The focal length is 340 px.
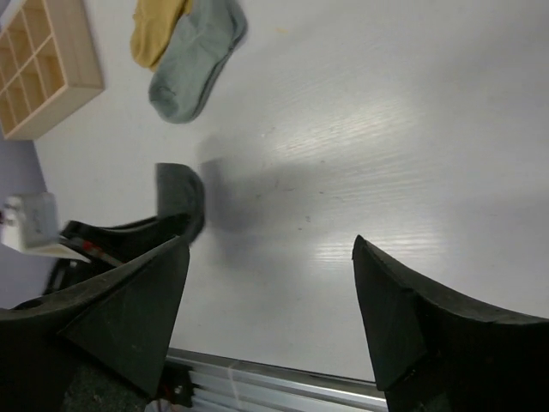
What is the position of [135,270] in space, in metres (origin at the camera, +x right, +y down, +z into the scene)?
(-0.045, 0.020, 0.103)

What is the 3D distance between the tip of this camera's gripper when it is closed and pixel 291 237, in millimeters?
229

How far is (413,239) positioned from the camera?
30.1cm

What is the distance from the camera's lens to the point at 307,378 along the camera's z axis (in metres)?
0.403

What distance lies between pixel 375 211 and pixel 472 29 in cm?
16.1

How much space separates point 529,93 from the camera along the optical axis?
234 millimetres

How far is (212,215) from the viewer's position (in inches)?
17.44

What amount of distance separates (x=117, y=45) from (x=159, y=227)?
0.302 metres

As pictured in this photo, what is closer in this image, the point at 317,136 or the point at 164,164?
the point at 317,136

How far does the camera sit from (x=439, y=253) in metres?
0.289

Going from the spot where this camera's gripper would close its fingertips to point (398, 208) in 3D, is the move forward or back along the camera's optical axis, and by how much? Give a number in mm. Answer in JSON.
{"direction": "forward", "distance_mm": 153}

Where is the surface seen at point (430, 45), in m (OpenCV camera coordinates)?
(0.117, -0.125, 0.264)

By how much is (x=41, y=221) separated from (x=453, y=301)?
0.983ft

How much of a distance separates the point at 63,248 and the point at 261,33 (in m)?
0.278

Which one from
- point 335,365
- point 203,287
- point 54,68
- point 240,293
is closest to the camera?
point 335,365

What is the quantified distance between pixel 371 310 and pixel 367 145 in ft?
0.702

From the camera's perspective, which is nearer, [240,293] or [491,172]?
[491,172]

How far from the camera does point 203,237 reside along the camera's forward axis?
0.462m

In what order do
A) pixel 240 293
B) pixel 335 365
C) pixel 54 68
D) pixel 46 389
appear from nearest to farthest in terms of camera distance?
pixel 46 389 → pixel 335 365 → pixel 240 293 → pixel 54 68

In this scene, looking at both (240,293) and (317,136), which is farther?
(240,293)

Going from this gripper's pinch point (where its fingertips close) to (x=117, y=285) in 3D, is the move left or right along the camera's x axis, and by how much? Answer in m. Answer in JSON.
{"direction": "left", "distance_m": 0.039}

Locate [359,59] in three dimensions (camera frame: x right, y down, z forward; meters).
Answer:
(0.069, -0.128, 0.297)

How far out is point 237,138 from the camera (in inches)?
15.52

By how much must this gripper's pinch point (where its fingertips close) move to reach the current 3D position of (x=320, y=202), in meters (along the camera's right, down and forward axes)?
(0.045, -0.020, 0.198)

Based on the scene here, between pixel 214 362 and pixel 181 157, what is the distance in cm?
30.6

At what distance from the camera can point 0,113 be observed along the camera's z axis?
0.665 meters

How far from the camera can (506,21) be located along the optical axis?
234 mm
